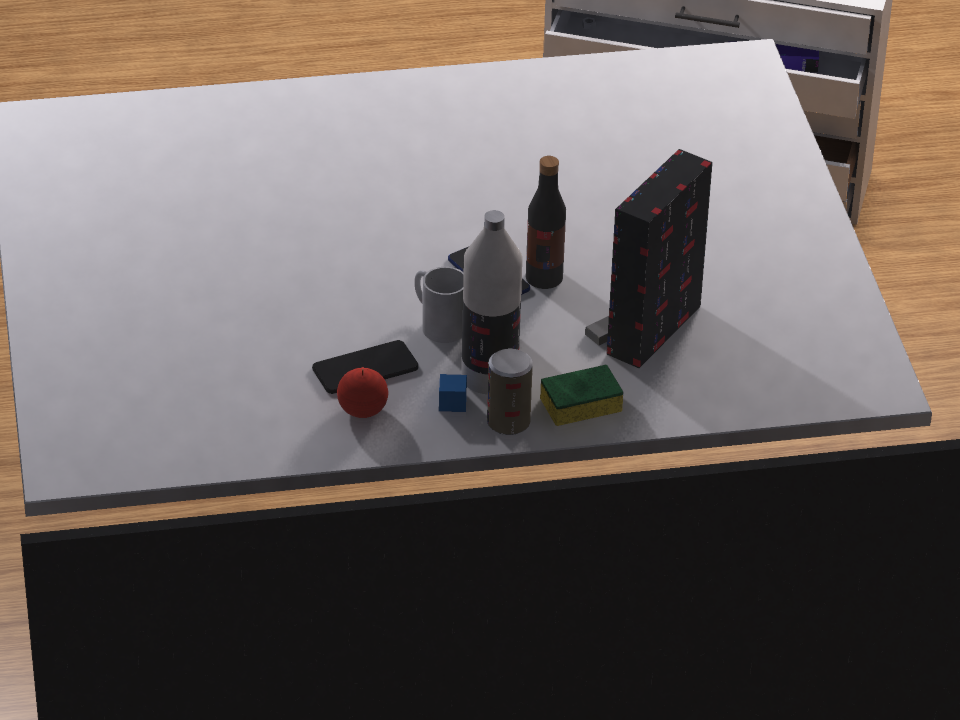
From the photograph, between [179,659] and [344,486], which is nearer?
[179,659]

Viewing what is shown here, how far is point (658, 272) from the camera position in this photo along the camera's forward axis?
4.945 metres

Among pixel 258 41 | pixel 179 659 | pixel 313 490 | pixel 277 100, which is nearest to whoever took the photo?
pixel 179 659

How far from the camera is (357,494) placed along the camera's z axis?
611.9cm

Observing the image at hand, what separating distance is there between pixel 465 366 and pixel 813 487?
67.2cm

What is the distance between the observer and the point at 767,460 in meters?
4.508

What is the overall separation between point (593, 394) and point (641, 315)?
148mm

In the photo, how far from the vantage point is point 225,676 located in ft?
15.007

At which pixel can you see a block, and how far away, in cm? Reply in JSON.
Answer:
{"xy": [452, 393], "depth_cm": 491.4}

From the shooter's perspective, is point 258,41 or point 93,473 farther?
point 258,41

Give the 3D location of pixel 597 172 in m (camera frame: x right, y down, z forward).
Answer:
(0.196, -0.314, 5.414)

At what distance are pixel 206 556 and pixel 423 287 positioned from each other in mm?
771

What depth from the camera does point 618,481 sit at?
14.660 feet

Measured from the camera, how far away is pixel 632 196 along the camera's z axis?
489.0 cm

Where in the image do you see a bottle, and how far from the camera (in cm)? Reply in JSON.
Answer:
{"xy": [546, 229], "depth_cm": 509.6}

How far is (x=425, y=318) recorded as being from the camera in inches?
198.98

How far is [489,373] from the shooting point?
15.901 ft

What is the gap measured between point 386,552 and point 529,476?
171.0 cm

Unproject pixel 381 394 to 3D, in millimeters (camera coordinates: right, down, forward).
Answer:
(-149, 52, 4888)
